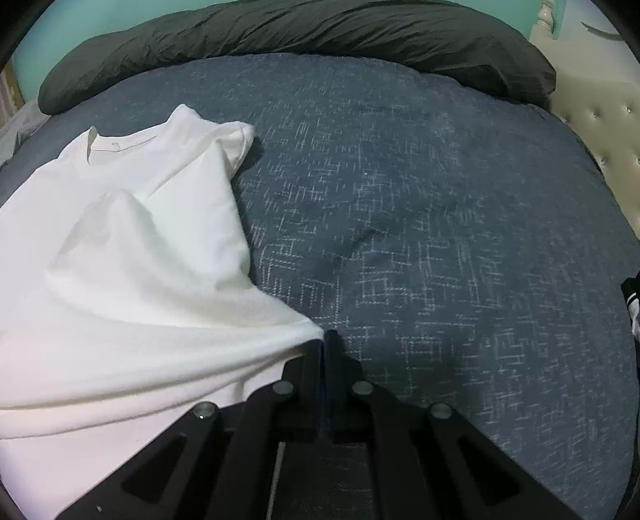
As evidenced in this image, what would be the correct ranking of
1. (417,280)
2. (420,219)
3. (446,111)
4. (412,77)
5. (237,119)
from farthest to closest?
(412,77), (446,111), (237,119), (420,219), (417,280)

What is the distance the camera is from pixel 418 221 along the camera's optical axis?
0.545 ft

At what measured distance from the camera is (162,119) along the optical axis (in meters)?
0.264

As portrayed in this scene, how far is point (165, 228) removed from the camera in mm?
132

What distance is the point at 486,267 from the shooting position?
14.8 cm

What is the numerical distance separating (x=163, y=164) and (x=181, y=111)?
0.084 metres

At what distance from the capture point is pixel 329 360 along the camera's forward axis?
9.5 centimetres

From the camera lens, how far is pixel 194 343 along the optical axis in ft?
0.337

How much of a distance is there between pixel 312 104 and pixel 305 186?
167 millimetres

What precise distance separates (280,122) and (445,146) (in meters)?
0.181

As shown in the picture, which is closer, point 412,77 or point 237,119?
point 237,119

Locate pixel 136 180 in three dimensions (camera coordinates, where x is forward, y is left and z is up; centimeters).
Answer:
(16.9, 15.8, 7.2)

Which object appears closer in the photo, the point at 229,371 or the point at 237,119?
the point at 229,371

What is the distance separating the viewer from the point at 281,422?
64 millimetres

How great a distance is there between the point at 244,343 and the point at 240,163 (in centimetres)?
14.3

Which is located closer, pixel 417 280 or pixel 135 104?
pixel 417 280

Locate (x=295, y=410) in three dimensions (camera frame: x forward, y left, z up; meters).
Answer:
(0.070, 0.008, -0.047)

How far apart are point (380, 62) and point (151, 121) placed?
0.482 m

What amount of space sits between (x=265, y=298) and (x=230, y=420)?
0.210ft

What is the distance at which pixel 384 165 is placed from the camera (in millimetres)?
201

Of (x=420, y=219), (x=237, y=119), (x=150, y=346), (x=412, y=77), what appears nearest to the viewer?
(x=150, y=346)

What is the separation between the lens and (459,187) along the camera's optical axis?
0.637 feet

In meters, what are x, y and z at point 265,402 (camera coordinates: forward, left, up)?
(0.069, 0.017, -0.044)
